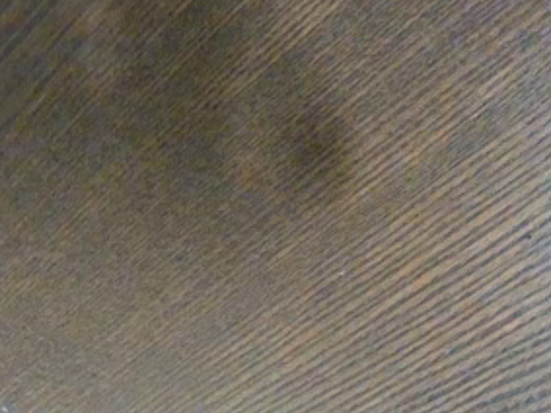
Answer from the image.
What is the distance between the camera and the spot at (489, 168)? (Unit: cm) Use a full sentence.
The range from the camera to the spot at (489, 168) is 16 cm.

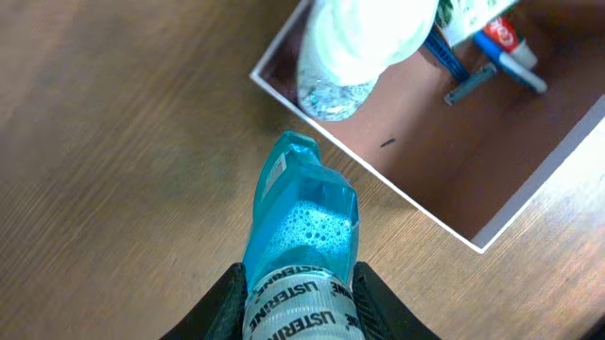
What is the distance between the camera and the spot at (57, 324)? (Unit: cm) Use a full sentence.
The range from the camera to the spot at (57, 324) is 30 cm.

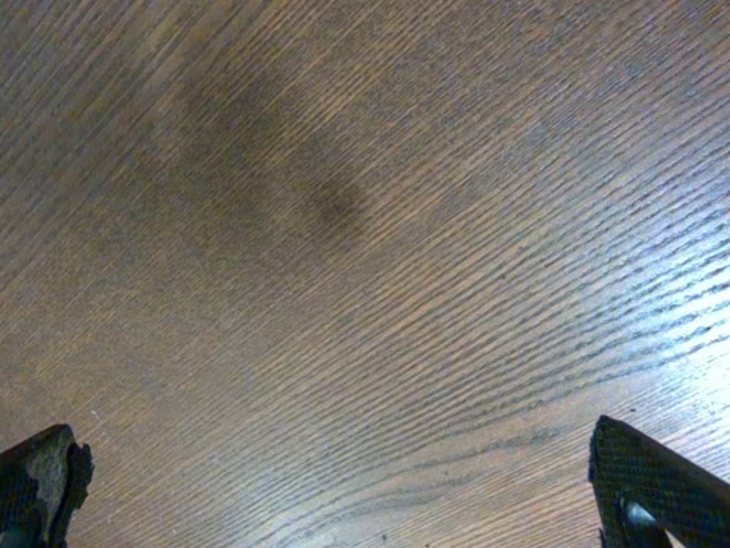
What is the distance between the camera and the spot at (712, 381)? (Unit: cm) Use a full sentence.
The range from the camera to the spot at (712, 381) is 17 cm.

